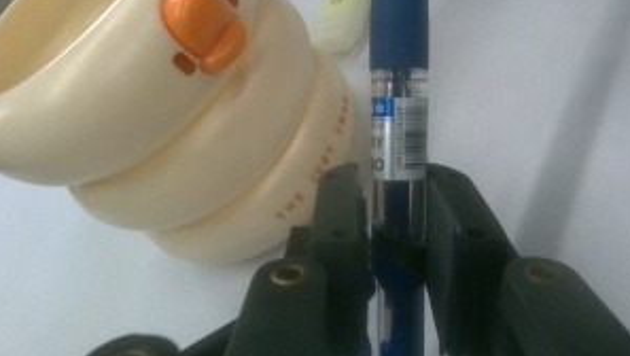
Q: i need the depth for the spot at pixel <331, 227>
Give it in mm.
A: Around 80 mm.
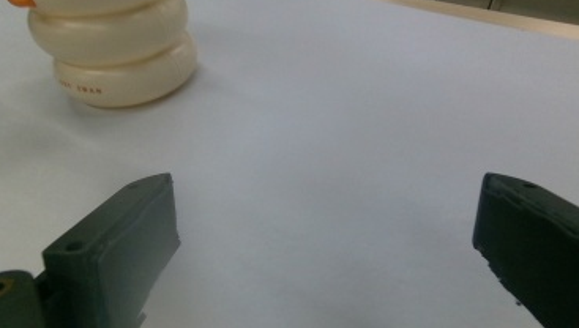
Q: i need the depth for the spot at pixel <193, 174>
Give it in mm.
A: Around 197 mm.
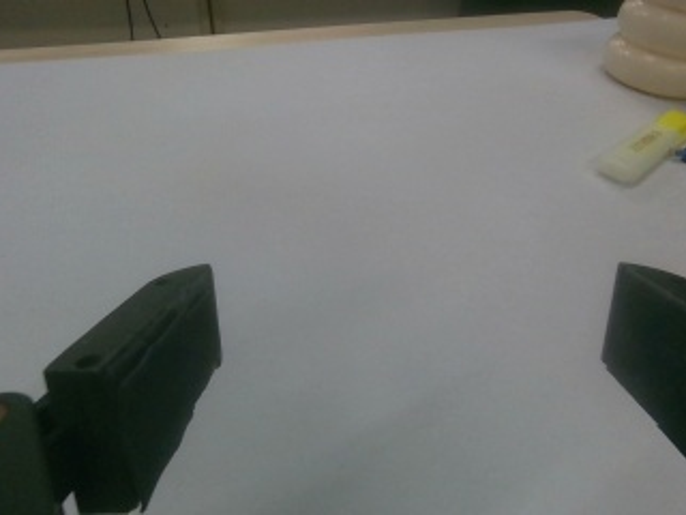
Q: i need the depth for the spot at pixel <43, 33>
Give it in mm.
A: Around 1204 mm.
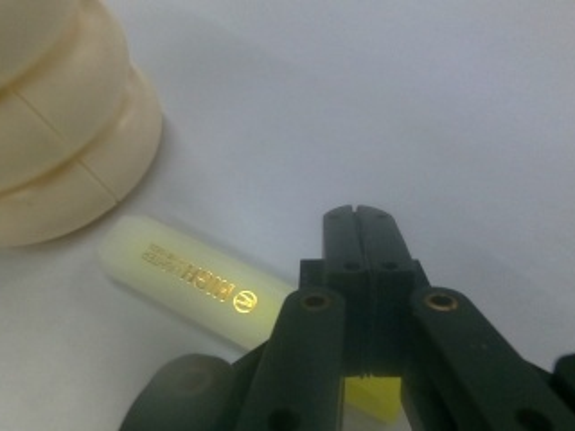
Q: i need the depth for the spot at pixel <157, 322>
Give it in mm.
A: Around 145 mm.
